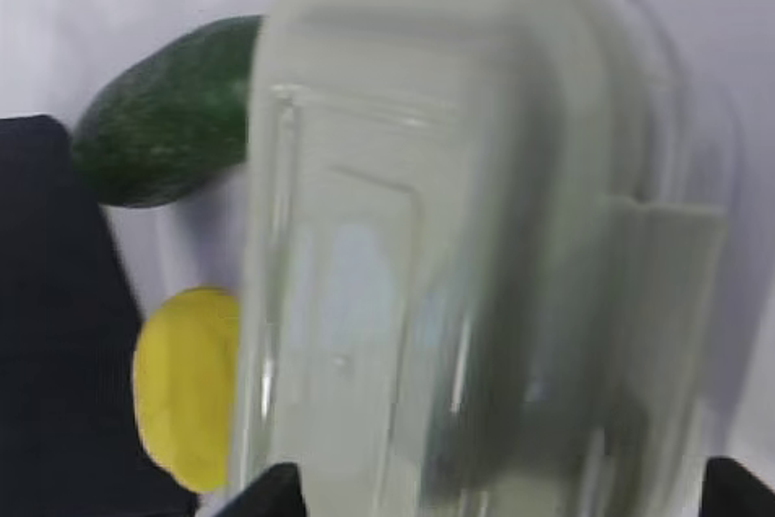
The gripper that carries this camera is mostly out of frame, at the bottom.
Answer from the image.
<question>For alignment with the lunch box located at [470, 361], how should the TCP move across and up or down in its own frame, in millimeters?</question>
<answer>Left: 4 millimeters, then up: 21 millimeters.</answer>
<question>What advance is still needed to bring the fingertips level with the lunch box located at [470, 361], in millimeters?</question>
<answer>Approximately 10 millimeters.</answer>
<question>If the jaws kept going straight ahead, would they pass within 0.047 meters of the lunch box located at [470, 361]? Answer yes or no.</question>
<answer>yes</answer>
